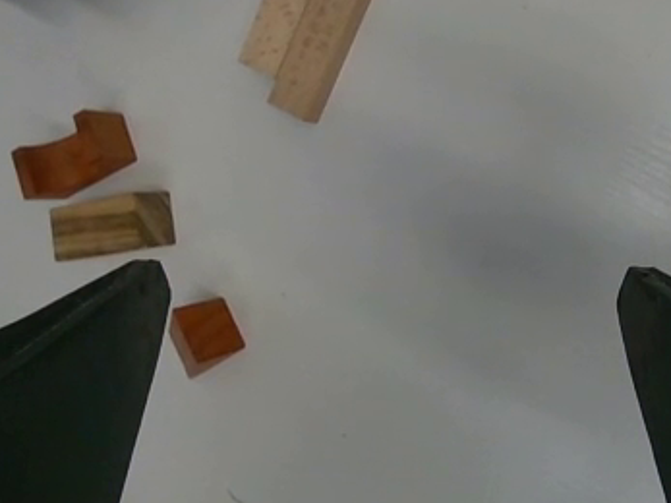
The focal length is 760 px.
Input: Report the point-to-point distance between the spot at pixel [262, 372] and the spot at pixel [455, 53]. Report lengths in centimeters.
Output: About 19.0 centimeters
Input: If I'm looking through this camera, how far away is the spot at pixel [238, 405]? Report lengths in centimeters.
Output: About 41.4 centimeters
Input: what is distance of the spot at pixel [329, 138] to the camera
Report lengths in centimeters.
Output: About 37.8 centimeters
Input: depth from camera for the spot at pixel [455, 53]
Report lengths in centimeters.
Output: About 34.5 centimeters
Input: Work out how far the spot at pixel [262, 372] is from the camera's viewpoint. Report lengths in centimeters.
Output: About 40.6 centimeters
